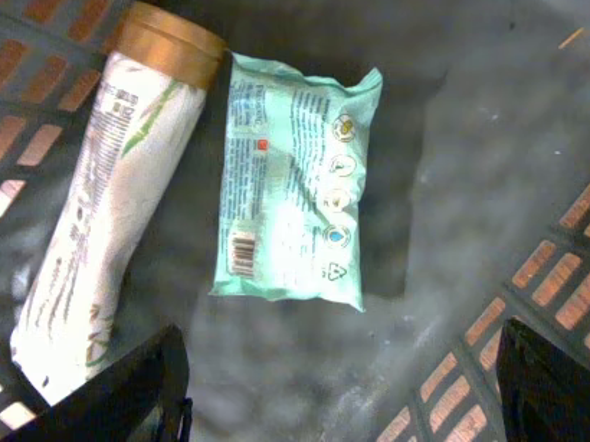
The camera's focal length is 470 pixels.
Q: Checking: how far is the gold cap at [163, 41] from my camera right now in cm? No need to be exact. Number only.
A: 21
Q: the depth at the green packet at [301, 117] in cm? No need to be exact. Number only.
A: 21
Q: Would the gold cap at [163, 41] go between two walls 1 cm apart? True or false?
A: false
